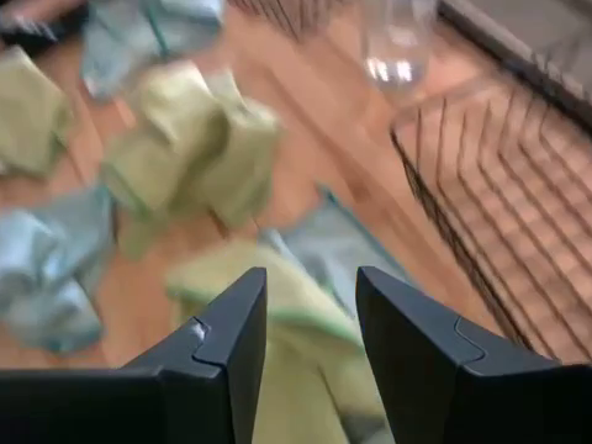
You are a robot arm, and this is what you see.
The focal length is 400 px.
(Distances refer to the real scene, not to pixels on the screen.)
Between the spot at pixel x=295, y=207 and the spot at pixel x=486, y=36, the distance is 32.5 cm.
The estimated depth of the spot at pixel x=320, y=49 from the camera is 53.5 cm.
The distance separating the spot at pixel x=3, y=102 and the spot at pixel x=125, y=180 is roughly 28.8 cm.
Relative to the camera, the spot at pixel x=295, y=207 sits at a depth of 45.5 cm.
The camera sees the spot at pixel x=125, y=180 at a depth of 39.6 cm.
